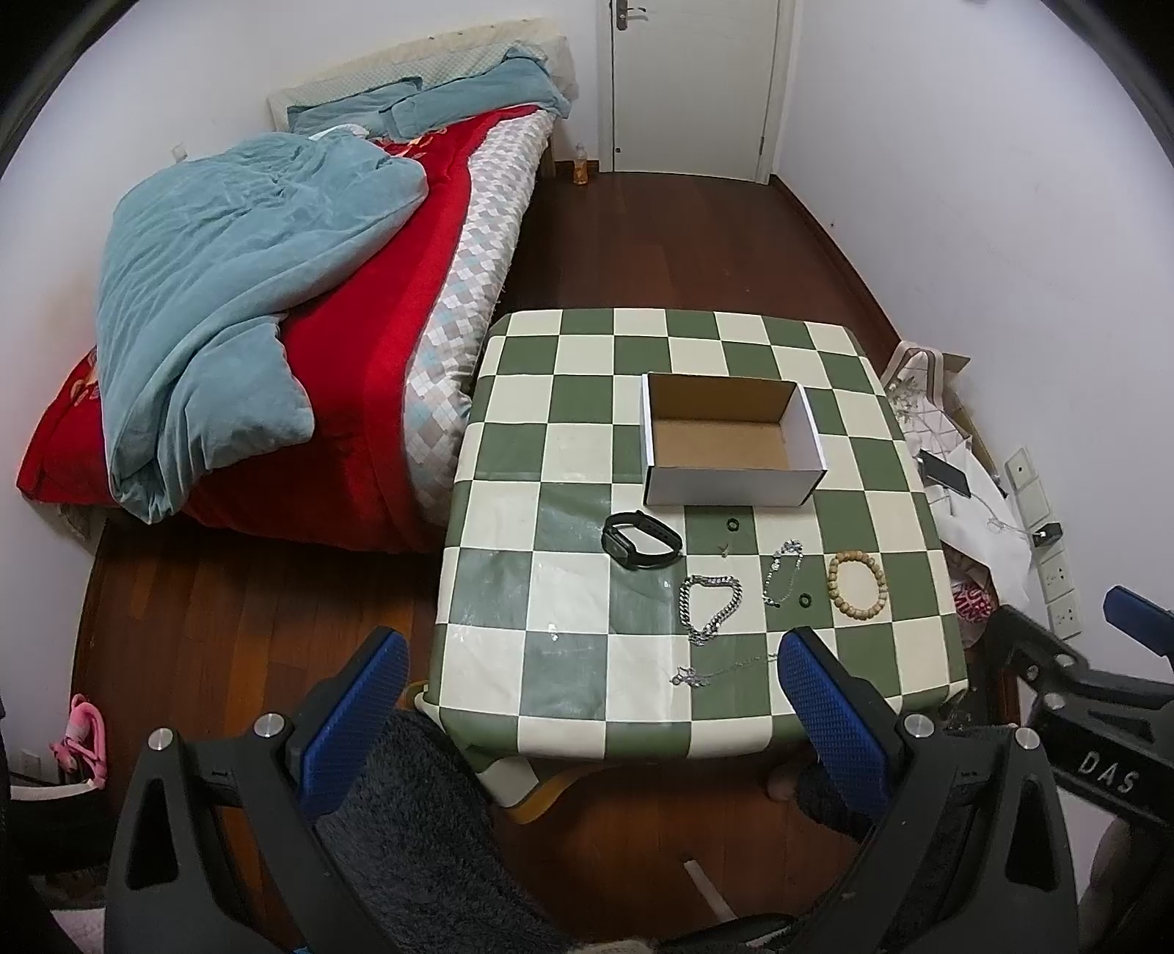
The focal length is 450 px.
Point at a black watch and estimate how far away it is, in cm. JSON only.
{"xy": [613, 541], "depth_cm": 42.1}
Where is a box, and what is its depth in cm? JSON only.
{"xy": [723, 442], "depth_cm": 49.4}
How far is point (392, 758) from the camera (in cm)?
27.5
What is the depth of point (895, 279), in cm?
109.9
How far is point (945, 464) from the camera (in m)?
0.755
